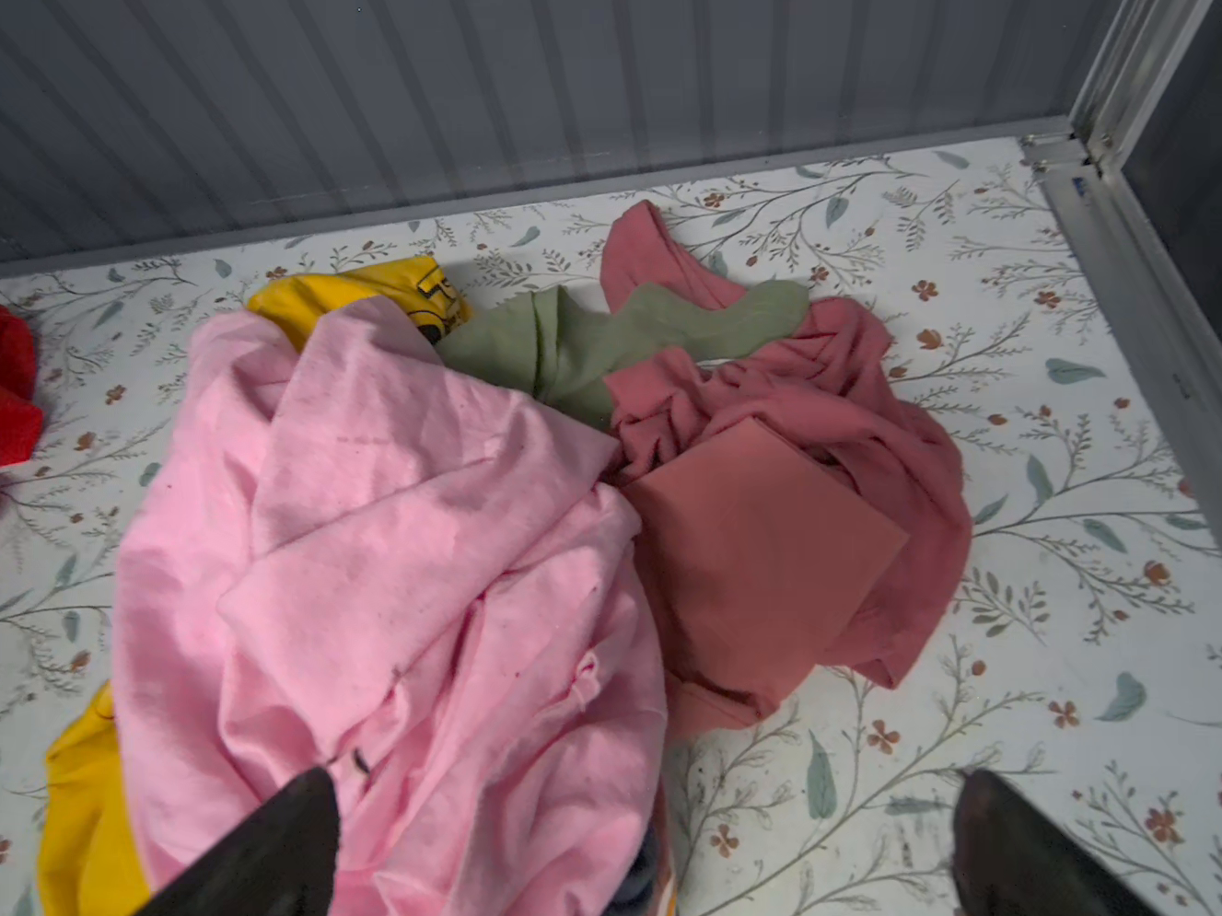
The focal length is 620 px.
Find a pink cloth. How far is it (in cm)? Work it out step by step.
Pixel: (381, 596)
Opposite edges: (114, 657), (658, 657)
Span in the image = 658 - 114 = 544 px
Actual span ≈ 22.3 cm
Depth = focal length · actual span / span in the image = 620 · 22.3 / 544 = 25.4 cm
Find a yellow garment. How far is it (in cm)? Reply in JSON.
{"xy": [296, 300], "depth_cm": 33.5}
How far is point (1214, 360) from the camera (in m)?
0.41
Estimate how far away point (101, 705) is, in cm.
27.0
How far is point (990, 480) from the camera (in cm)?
34.8
